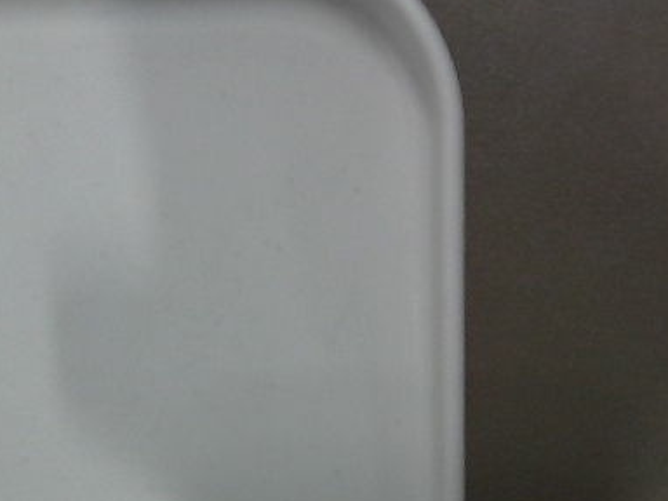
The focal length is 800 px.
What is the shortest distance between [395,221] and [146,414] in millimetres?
64

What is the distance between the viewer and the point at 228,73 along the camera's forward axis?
0.15m

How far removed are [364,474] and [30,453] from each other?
0.226 ft

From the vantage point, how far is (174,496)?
16.6 centimetres

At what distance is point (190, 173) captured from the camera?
15.6 cm

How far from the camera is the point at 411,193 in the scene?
0.495 ft

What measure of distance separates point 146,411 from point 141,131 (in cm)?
5.6

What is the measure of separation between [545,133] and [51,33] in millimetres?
96

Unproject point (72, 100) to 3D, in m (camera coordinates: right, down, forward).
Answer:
(-0.050, -0.029, 0.158)

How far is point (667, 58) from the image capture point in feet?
0.46

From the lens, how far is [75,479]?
0.17m

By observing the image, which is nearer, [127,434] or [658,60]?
[658,60]

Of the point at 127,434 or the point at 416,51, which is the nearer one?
the point at 416,51

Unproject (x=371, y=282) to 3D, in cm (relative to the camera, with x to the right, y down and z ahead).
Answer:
(0.7, 0.6, 15.5)

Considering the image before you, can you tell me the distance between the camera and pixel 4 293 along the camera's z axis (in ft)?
0.54

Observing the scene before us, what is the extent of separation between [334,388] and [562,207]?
56 mm

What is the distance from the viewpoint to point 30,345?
167 millimetres

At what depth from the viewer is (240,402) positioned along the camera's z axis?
162mm

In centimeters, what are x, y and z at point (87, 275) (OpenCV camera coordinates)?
(-4.9, 0.5, 16.2)

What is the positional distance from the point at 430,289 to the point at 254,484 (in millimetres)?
53
